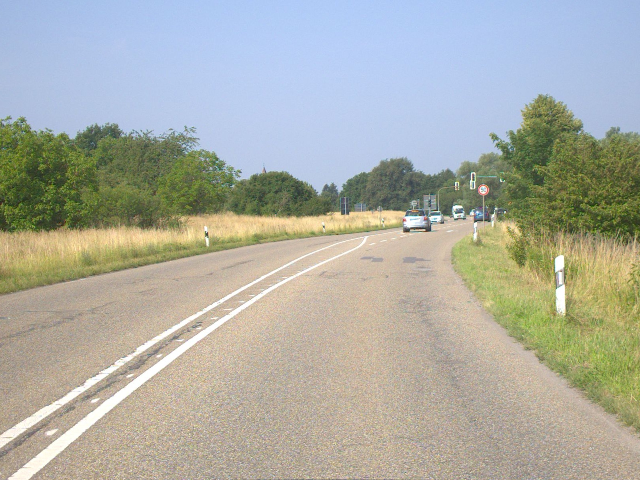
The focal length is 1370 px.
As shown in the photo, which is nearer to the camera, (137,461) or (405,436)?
(137,461)

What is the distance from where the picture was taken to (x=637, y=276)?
2290 centimetres

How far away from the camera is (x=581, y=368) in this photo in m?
13.4

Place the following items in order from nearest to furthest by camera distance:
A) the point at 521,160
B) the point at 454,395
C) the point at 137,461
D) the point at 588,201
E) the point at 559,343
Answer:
1. the point at 137,461
2. the point at 454,395
3. the point at 559,343
4. the point at 588,201
5. the point at 521,160

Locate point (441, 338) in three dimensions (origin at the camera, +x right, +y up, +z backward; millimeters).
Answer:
(1606, -1291, -18117)

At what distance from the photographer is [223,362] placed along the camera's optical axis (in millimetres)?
14452

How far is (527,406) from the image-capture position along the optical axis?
1151 cm

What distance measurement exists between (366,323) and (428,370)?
5.54 metres

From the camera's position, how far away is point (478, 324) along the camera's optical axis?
20.4m

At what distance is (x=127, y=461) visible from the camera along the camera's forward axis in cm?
862

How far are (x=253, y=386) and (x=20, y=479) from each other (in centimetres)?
475

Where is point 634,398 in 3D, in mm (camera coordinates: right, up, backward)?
(2559, -1279, -11153)

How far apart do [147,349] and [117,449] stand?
21.4 feet

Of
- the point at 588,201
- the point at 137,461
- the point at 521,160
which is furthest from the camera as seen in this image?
the point at 521,160

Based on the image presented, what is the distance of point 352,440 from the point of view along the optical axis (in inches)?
378

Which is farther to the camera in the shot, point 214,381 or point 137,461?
point 214,381

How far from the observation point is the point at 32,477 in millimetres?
8053

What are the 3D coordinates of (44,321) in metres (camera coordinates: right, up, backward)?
(-3.91, -1.15, -19.45)

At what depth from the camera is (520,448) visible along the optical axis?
368 inches

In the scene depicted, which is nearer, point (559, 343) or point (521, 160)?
point (559, 343)

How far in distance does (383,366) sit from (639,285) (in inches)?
400

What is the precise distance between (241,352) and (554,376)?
366 cm

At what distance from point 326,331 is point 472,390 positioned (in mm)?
5958
